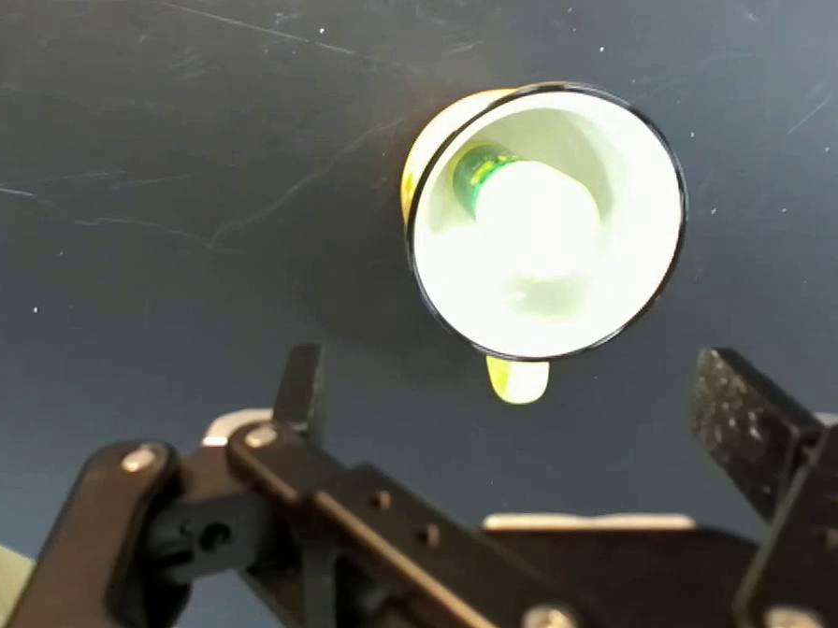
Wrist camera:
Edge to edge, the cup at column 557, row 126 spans 9.4 cm.
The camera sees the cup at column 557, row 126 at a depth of 24.8 cm.
